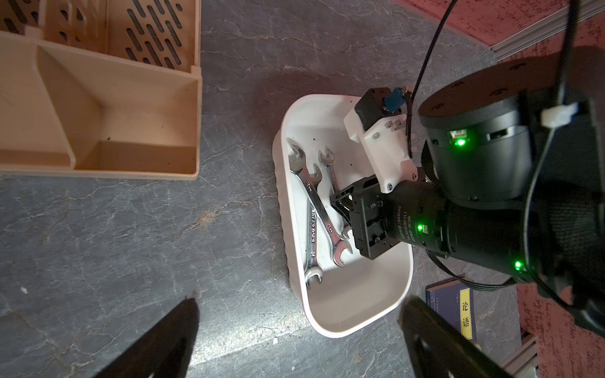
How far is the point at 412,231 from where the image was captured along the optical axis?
181mm

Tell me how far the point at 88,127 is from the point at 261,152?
6.13 inches

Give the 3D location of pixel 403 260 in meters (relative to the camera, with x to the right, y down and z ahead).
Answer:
(0.139, 0.093, 0.286)

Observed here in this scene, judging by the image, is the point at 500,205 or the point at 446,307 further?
the point at 446,307

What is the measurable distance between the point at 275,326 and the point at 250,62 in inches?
12.22

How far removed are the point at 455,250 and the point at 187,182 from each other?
9.88 inches

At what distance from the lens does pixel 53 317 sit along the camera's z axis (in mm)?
178

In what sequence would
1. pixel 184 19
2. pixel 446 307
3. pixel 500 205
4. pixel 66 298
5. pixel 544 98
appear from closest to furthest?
pixel 544 98
pixel 500 205
pixel 66 298
pixel 184 19
pixel 446 307

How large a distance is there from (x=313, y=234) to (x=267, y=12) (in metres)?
0.28

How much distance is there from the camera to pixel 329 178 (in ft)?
1.01

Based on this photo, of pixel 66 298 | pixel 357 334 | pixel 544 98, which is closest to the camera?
pixel 544 98

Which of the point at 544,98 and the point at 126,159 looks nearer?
the point at 544,98

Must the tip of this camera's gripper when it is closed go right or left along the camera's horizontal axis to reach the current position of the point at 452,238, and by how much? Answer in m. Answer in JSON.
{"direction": "right", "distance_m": 0.110}

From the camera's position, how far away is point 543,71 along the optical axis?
104mm

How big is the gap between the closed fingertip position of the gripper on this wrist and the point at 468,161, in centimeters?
11.3

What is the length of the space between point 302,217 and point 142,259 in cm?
17.8

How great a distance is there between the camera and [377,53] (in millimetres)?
371

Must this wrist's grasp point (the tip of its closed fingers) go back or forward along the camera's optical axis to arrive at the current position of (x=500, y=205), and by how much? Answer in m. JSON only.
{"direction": "forward", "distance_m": 0.022}

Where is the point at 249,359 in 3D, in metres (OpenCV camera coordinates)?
(-0.059, 0.186, 0.245)

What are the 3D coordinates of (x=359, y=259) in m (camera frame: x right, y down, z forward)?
(0.089, 0.102, 0.320)

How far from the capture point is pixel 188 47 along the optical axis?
9.24 inches

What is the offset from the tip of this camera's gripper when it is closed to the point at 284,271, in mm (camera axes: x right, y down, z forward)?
(-20, 49, 174)

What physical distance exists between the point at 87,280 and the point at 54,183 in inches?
3.31

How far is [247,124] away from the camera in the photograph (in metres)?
0.26

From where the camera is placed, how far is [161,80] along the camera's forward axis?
152mm

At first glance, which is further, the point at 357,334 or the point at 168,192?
the point at 357,334

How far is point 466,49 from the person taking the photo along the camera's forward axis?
50.2cm
